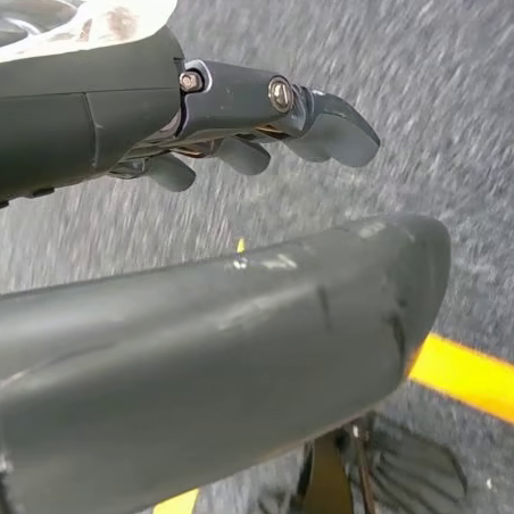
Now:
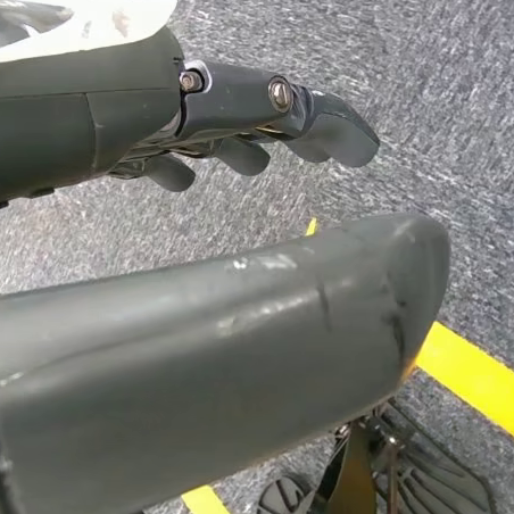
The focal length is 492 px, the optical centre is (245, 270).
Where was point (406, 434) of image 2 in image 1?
[368, 423]
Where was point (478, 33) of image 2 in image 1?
[352, 47]
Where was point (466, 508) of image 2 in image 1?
[436, 478]
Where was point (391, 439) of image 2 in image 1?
[355, 431]
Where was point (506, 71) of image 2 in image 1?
[383, 76]
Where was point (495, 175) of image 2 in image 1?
[394, 169]
